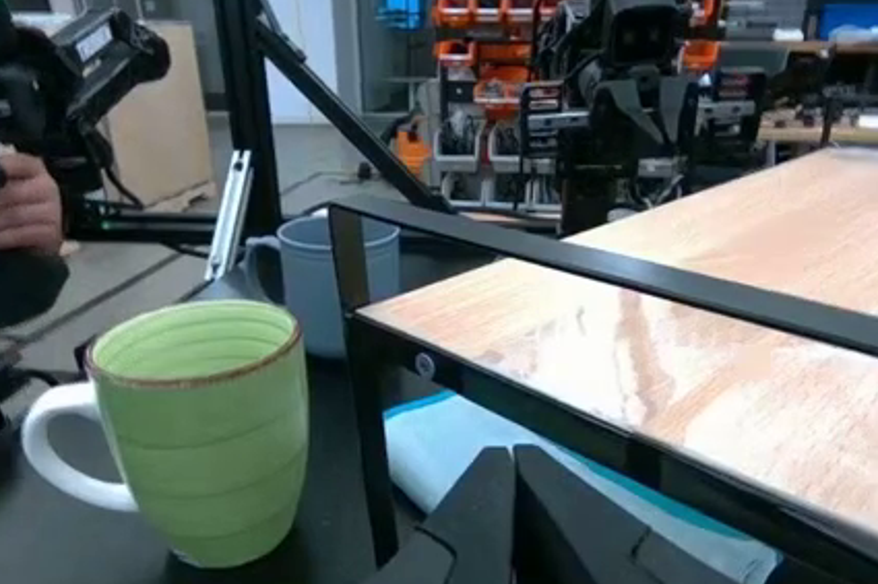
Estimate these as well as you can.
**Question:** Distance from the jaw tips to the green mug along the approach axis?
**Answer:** 14.2 centimeters

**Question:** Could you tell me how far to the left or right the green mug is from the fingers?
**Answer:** left: 10.9 centimeters

